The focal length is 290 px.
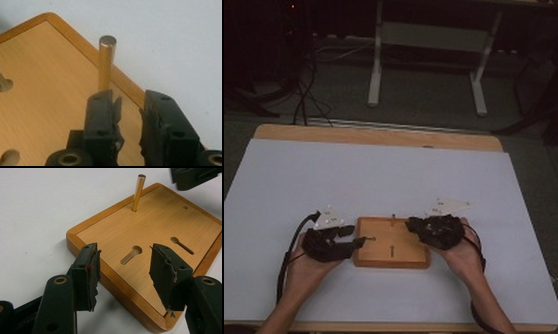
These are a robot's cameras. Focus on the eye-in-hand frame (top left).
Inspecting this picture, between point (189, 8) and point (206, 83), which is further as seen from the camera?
point (189, 8)

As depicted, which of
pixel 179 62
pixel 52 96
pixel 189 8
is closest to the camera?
pixel 52 96

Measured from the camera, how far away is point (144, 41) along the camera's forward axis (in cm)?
21.7

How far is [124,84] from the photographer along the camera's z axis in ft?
0.550

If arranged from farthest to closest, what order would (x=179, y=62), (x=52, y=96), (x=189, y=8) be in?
(x=189, y=8), (x=179, y=62), (x=52, y=96)

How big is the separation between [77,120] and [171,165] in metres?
0.083

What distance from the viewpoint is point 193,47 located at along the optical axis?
213mm

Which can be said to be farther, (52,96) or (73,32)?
(73,32)

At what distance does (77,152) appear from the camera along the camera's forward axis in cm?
7.2

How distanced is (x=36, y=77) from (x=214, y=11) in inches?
6.08

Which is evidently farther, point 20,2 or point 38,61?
point 20,2

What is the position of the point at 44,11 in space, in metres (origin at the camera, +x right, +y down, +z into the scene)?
(-0.056, -0.060, 0.242)

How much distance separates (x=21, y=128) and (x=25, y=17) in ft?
0.391

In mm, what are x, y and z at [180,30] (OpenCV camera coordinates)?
(53, -39, 224)

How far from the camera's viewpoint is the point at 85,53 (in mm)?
182

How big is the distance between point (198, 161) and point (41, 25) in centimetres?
15.7

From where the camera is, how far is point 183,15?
0.236m

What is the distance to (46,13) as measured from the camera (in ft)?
0.678

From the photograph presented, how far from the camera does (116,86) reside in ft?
0.548

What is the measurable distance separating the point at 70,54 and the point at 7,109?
53 mm

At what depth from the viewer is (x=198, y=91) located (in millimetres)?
188

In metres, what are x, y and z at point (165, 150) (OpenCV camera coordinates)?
(0.015, 0.018, 0.076)

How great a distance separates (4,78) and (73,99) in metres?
0.046
